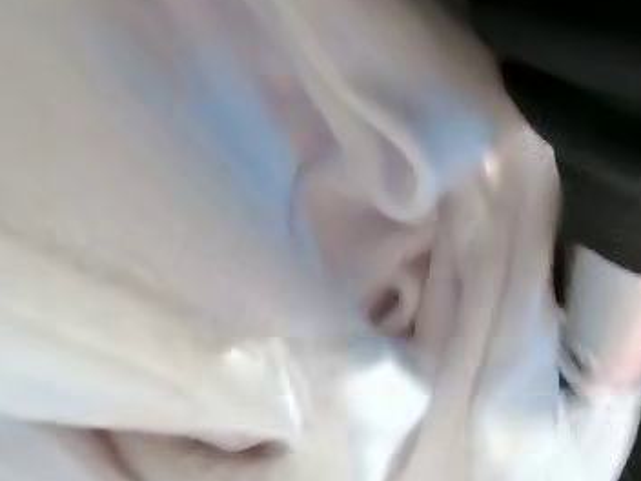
**Along the viewing direction, how far away is the surface at (587,88)?
A) 0.060 m
B) 0.120 m
C) 0.238 m**
A) 0.060 m

**Could you check if the surface at (172,223) is closer to the camera than 0.03 m?
A) Yes
B) No**
B) No

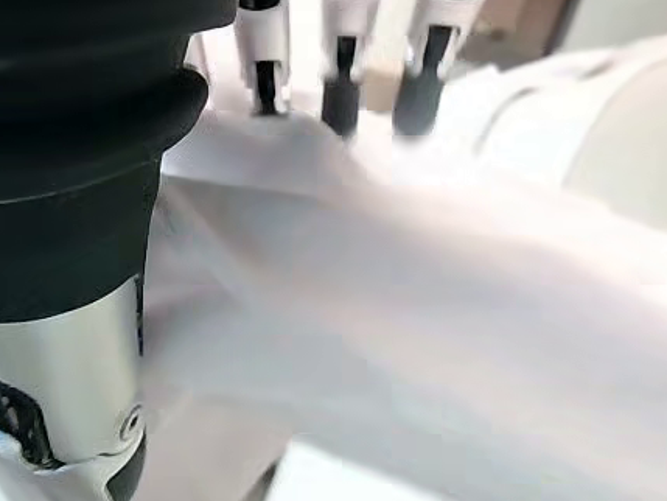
**Along the viewing direction, how far away is the surface at (44,330)?
A) 0.109 m
B) 0.059 m
C) 0.201 m
D) 0.371 m**
B) 0.059 m

**Could you check if the surface at (173,159) is closer to the camera than 0.08 m?
A) No
B) Yes**
A) No

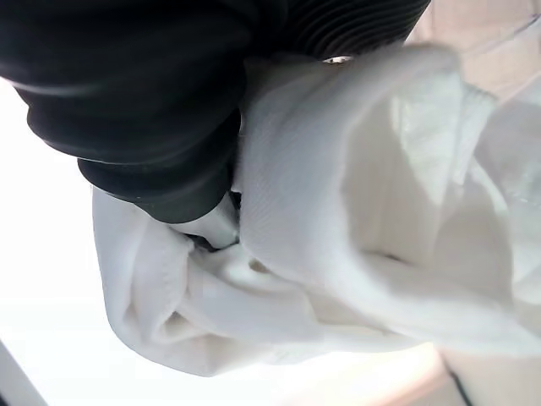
**Along the viewing direction, how far away is the surface at (336,293)?
A) 0.123 m
B) 0.081 m**
B) 0.081 m

**Could you check if the surface at (265,338) is closer to the camera than 0.054 m?
A) Yes
B) No**
B) No

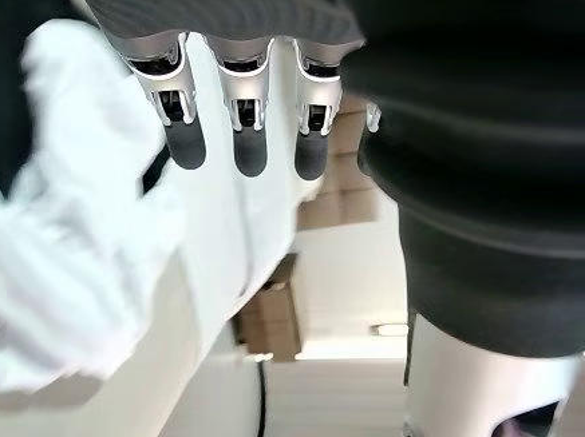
**Along the viewing direction, how far away is the surface at (78,206)?
A) 0.355 m
B) 0.216 m**
A) 0.355 m

**Could you check if the surface at (36,263) is closer to the camera than 0.46 m?
A) No
B) Yes**
B) Yes

